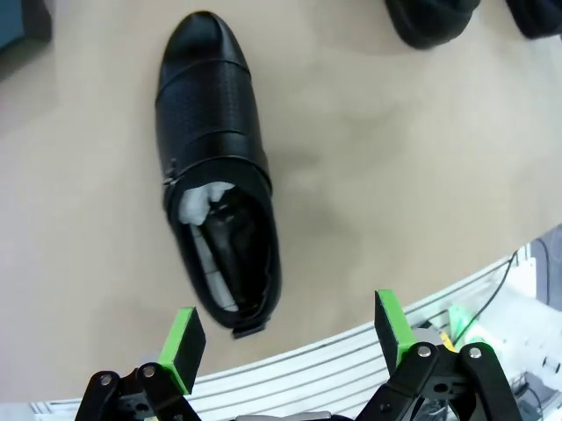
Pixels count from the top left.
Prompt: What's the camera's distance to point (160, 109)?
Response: Approximately 24.2cm.

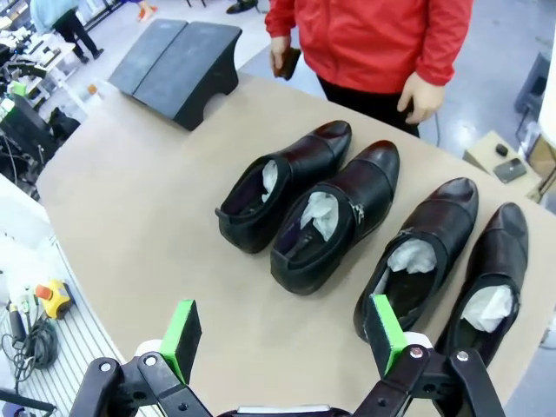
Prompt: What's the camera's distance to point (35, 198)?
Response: Approximately 229.4cm.

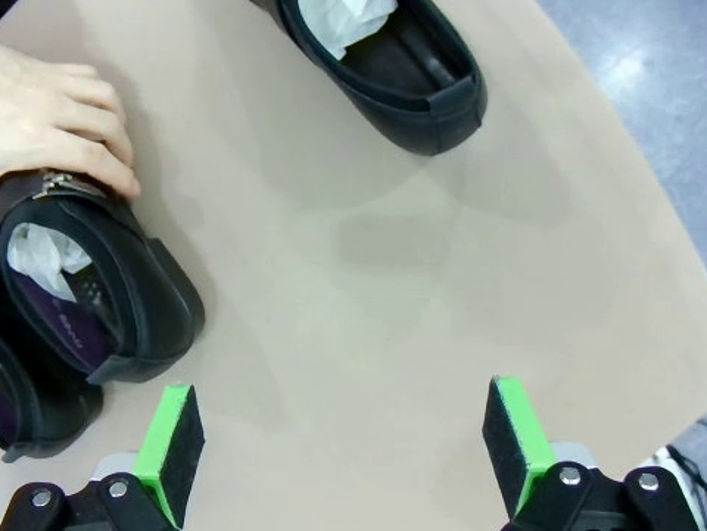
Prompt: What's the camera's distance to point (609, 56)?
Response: Approximately 114.2cm.

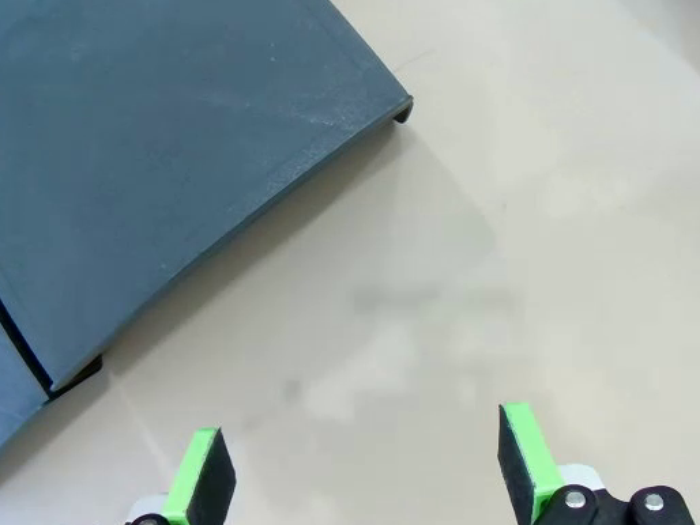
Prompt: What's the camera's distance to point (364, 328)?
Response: Approximately 24.5cm.

